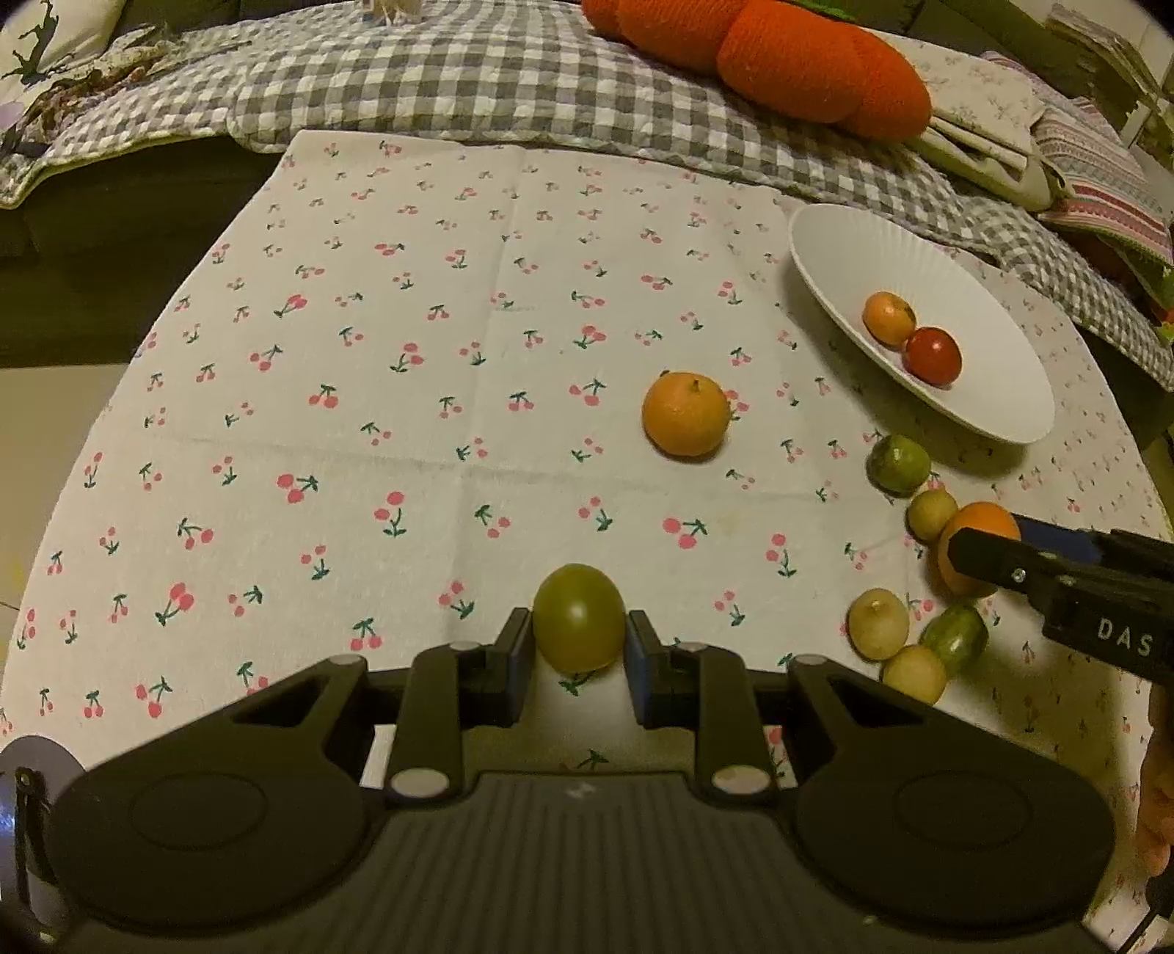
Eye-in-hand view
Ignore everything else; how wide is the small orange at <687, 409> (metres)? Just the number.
0.035
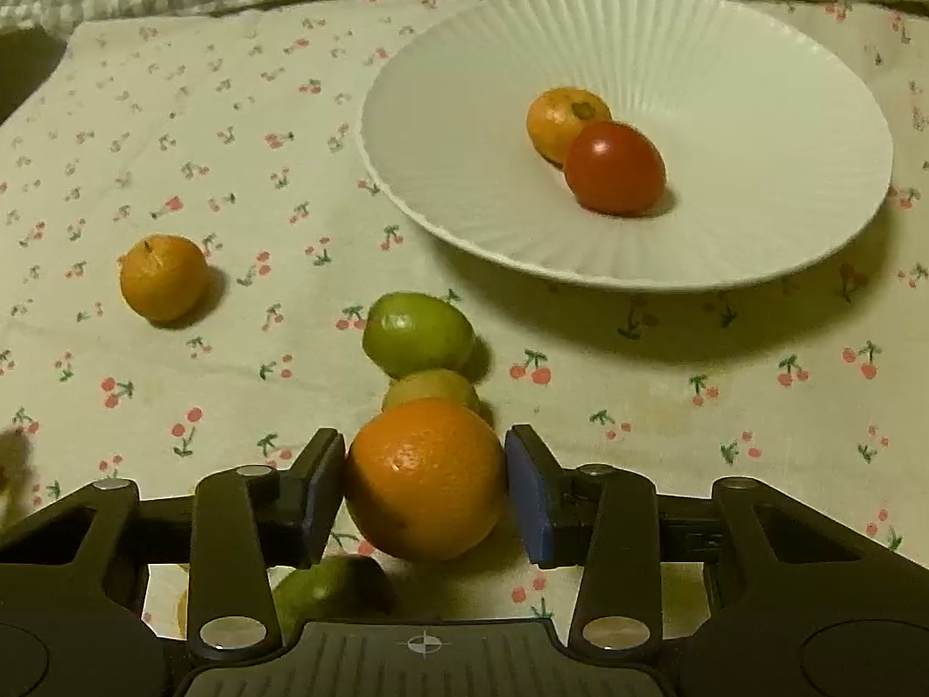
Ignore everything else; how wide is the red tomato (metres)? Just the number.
0.038
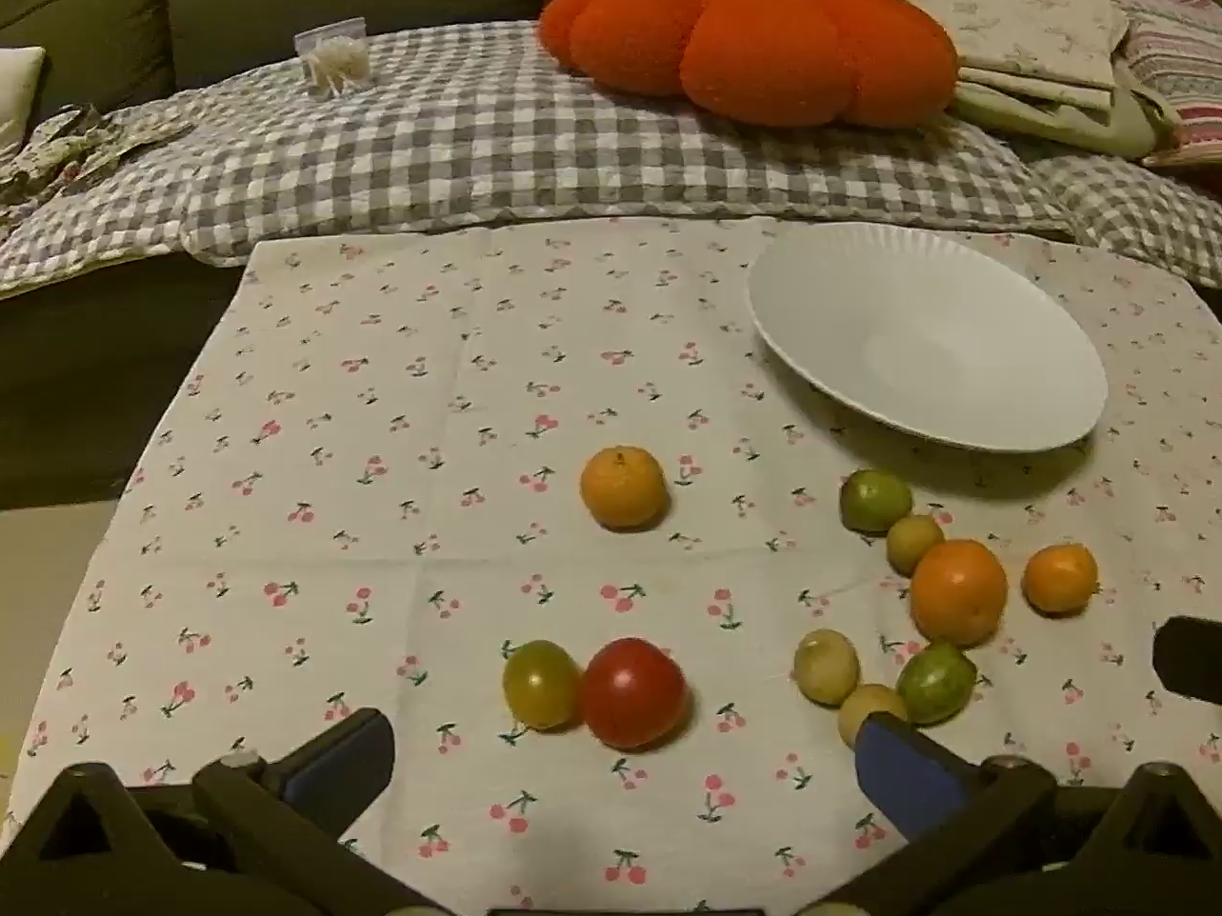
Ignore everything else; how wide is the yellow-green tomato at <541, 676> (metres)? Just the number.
0.027
